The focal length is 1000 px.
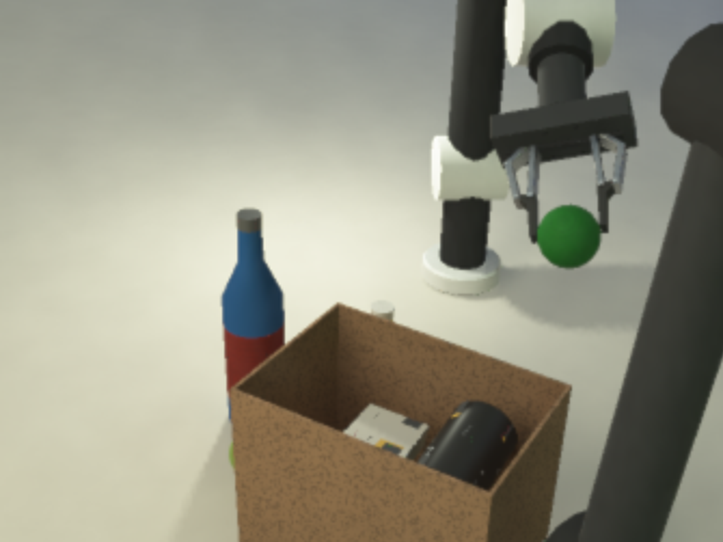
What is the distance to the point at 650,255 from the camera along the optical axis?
175.3cm

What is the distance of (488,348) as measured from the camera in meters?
1.498

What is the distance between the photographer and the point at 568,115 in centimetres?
107.2

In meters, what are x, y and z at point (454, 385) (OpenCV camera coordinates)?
(0.106, 0.132, 1.146)

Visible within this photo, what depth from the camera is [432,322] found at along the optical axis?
1556 millimetres

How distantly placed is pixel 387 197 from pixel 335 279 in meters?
0.318

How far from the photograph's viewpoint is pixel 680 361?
770mm

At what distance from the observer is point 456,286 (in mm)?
1614

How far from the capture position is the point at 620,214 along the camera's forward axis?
6.193ft

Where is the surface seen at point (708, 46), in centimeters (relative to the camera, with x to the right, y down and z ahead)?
(24.8, -16.1, 69.8)

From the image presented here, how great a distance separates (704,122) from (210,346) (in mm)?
951

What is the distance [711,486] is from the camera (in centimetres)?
124.0
